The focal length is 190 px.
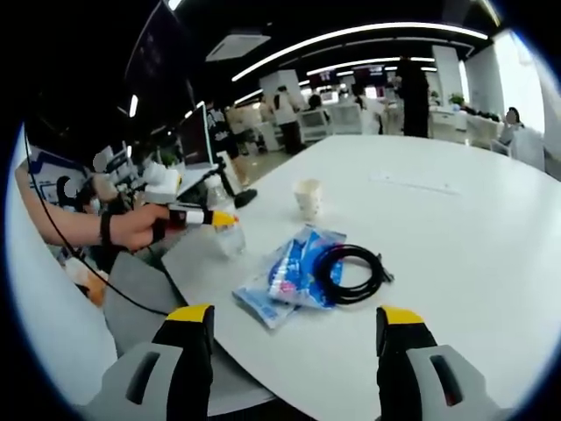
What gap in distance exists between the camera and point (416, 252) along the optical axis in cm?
28.0

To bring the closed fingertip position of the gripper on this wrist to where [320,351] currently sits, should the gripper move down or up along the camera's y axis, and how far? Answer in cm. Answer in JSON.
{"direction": "down", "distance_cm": 12.1}

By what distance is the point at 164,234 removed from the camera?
30.0 cm

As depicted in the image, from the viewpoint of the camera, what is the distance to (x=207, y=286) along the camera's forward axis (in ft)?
1.176

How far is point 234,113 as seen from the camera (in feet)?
12.940

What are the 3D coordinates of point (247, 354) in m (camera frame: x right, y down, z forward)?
(-0.063, 0.201, 0.221)

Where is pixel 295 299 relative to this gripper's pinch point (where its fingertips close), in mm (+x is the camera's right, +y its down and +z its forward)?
(-3, 60, 127)

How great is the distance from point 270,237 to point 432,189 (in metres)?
0.462

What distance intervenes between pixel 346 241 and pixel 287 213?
0.648 feet

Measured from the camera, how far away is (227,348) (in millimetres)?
234

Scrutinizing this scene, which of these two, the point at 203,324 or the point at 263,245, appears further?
the point at 263,245

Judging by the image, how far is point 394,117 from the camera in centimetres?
256.0

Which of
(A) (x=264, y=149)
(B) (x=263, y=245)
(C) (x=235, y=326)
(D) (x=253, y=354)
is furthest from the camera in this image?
(A) (x=264, y=149)

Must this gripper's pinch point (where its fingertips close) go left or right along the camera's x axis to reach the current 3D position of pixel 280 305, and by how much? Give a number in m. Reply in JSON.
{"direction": "left", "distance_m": 0.025}

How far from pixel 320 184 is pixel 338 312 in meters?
0.274

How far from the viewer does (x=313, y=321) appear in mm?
245

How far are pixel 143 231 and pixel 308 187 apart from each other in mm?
367

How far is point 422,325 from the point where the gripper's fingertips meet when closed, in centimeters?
8.4

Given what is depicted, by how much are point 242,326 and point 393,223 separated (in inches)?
14.05

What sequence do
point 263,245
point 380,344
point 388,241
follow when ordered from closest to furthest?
1. point 380,344
2. point 388,241
3. point 263,245

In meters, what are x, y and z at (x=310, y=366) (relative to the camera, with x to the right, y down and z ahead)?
(0.027, 0.192, 0.189)

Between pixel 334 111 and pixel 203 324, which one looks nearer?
pixel 203 324

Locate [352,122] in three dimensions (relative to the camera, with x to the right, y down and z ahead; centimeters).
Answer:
(81.0, -126.1, 206.5)

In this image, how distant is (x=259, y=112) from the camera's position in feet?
12.852

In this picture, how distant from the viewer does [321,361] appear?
190 millimetres

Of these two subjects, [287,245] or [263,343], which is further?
[287,245]

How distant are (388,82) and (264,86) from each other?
11.411 feet
